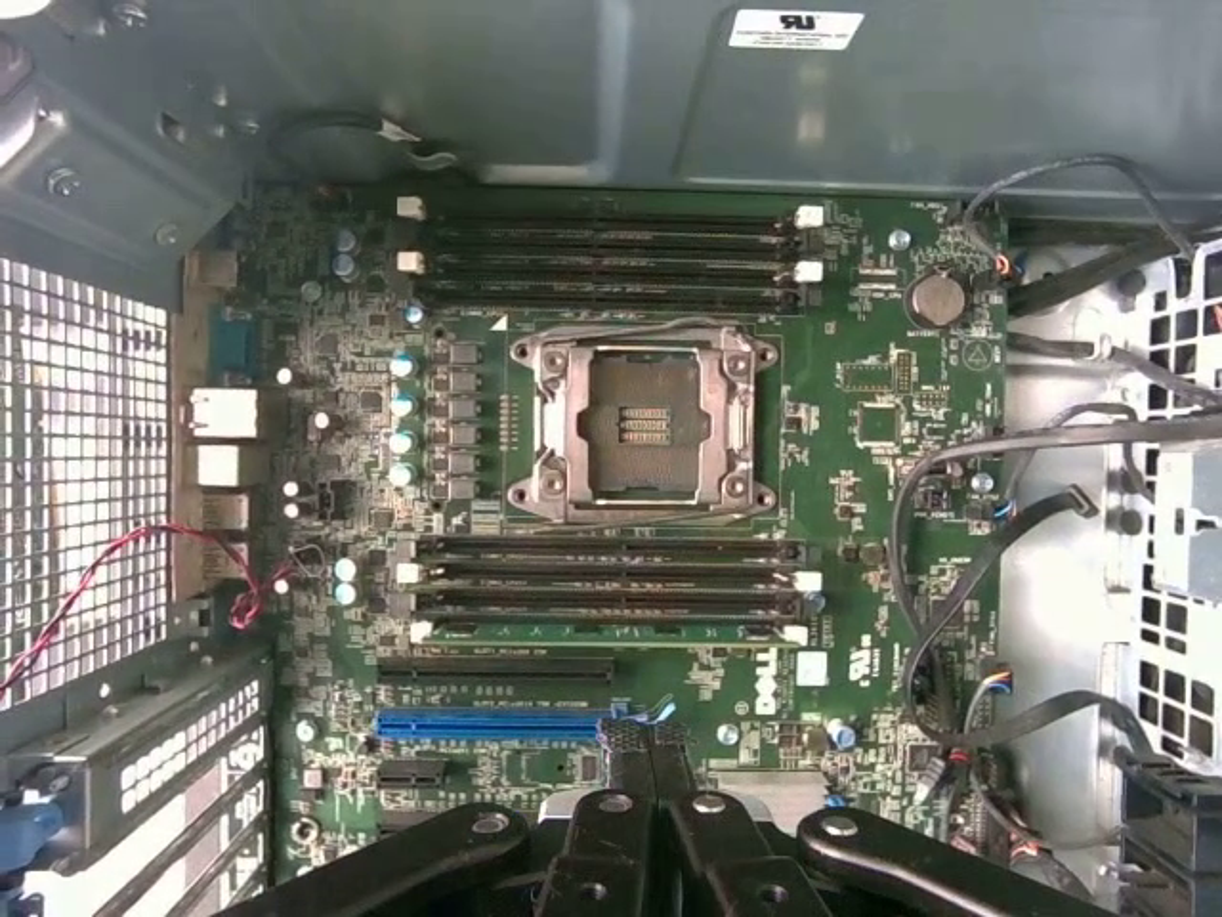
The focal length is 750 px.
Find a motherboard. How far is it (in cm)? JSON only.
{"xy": [592, 438], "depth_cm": 29.1}
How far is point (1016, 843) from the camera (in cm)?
29.9
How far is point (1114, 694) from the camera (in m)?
0.312
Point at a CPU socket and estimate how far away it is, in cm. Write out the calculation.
Position in the image: (642, 409)
Opposite edges: (535, 423), (753, 423)
Apparent size = 753 - 535 = 218 px
True size ~ 8.4 cm
Depth = focal length * true size / apparent size = 750 * 8.4 / 218 = 28.9 cm
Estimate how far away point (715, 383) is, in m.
0.289
